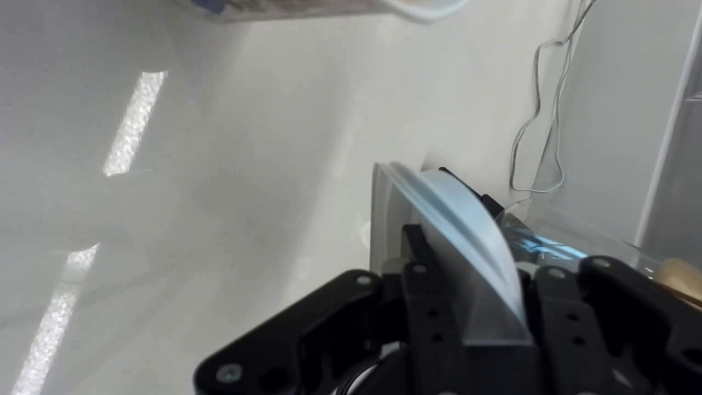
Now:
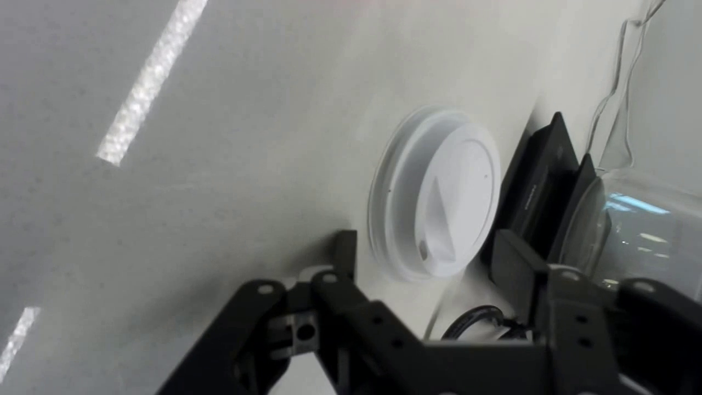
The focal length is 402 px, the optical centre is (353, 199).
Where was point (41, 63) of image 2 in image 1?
out of view
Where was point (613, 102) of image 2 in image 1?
[540, 122]
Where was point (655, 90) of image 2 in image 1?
[582, 105]
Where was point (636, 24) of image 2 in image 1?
[557, 43]
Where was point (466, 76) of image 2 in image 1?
[323, 167]
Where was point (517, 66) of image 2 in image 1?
[389, 137]
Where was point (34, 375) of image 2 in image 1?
out of view
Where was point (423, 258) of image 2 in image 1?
hidden
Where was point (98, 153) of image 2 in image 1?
out of view
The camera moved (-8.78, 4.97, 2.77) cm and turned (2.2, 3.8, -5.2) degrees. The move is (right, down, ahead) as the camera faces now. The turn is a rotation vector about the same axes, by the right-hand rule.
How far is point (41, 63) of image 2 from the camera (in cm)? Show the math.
In image 1: out of view, so can't triangulate
Estimated depth ≈ 8.5 cm
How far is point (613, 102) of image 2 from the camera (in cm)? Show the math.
In image 1: (540, 122)
Lens distortion: small
Without the rotation = (540, 122) rotated by (-2.2, -3.8, 5.2) degrees = (513, 155)
Disparity in x = 513 − 613 = -100 px
Pixels from centre = 513 − 353 = 160 px
Depth = (focal length × move right − pixels from centre × move ahead) / disparity = (402 × (-8.78) − 160 × 2.77) / (-100) = (-3529.56 − 443.2) / (-100) = -3972.76 / (-100) = 39.7 cm
